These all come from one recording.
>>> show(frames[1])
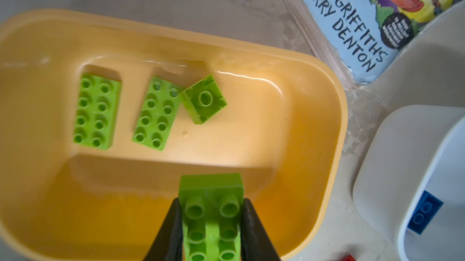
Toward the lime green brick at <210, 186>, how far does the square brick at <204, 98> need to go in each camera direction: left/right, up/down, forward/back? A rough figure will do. right: 0 inches, down: 2 inches, back: 3 inches
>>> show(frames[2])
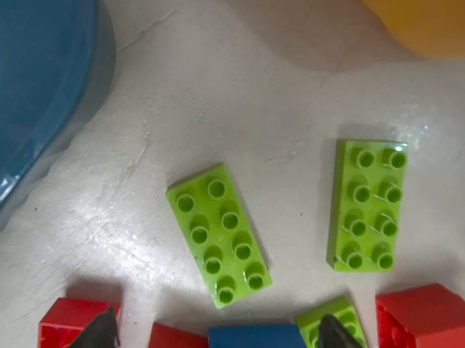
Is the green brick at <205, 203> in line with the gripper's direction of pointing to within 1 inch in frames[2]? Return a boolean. true
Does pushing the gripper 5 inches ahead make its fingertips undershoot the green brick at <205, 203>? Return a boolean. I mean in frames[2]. false
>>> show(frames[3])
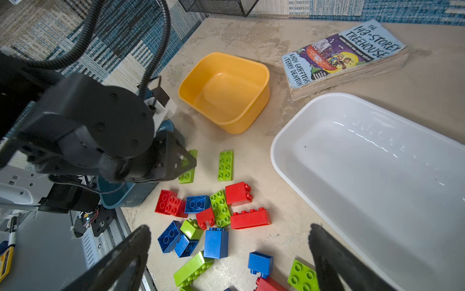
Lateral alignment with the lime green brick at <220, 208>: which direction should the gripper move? left
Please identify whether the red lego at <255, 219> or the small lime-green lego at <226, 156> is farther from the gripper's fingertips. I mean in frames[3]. the small lime-green lego
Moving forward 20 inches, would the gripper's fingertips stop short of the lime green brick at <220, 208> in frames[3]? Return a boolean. false
